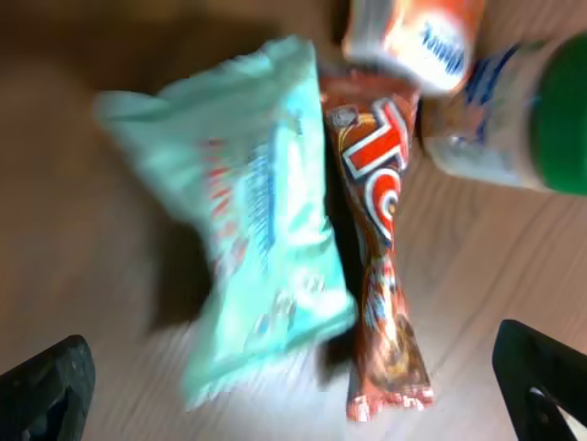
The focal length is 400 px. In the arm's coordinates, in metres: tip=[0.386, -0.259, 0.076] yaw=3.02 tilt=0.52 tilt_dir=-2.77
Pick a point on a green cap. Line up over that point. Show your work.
Green cap: at (557, 116)
Spot straight below the gripper: (215, 290)
Offset right in the image ~ 0.124 m
Offset up in the image ~ 0.063 m
Image right, in the arm's axes = (cos(yaw), sin(yaw)) = (cos(3.02), sin(3.02)) = (-0.993, 0.121)
Image up, in the arm's axes = (-sin(yaw), cos(yaw)) = (-0.121, -0.993)
Move = offset right * image right + offset up * image up = 0.124 * (-0.993, 0.121) + 0.063 * (-0.121, -0.993) = (-0.131, -0.048) m
Target = tip + move = (0.386, -0.259) + (-0.131, -0.048) = (0.255, -0.307) m
Length of the move = sqrt((-0.131)**2 + (-0.048)**2) = 0.140 m
Lined up to begin with (within 0.02 m)? 0.140 >= 0.02, so no
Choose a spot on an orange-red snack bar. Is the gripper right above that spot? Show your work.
Orange-red snack bar: at (379, 245)
Spot straight below the gripper: (215, 290)
Offset right in the image ~ 0.076 m
Offset up in the image ~ 0.008 m
Image right, in the arm's axes = (cos(yaw), sin(yaw)) = (cos(3.02), sin(3.02)) = (-0.993, 0.121)
Image up, in the arm's axes = (-sin(yaw), cos(yaw)) = (-0.121, -0.993)
Move = offset right * image right + offset up * image up = 0.076 * (-0.993, 0.121) + 0.008 * (-0.121, -0.993) = (-0.076, 0.001) m
Target = tip + move = (0.386, -0.259) + (-0.076, 0.001) = (0.310, -0.258) m
Length of the move = sqrt((-0.076)**2 + 0.001**2) = 0.076 m
Lined up (within 0.02 m)? 0.076 >= 0.02, so no
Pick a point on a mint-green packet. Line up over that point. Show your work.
Mint-green packet: at (263, 233)
Spot straight below the gripper: (215, 290)
Offset right in the image ~ 0.019 m
Offset up in the image ~ 0.019 m
Image right, in the arm's axes = (cos(yaw), sin(yaw)) = (cos(3.02), sin(3.02)) = (-0.993, 0.121)
Image up, in the arm's axes = (-sin(yaw), cos(yaw)) = (-0.121, -0.993)
Move = offset right * image right + offset up * image up = 0.019 * (-0.993, 0.121) + 0.019 * (-0.121, -0.993) = (-0.021, -0.017) m
Target = tip + move = (0.386, -0.259) + (-0.021, -0.017) = (0.365, -0.276) m
Length of the move = sqrt((-0.021)**2 + (-0.017)**2) = 0.027 m
Lined up to begin with (within 0.02 m)? 0.027 >= 0.02, so no
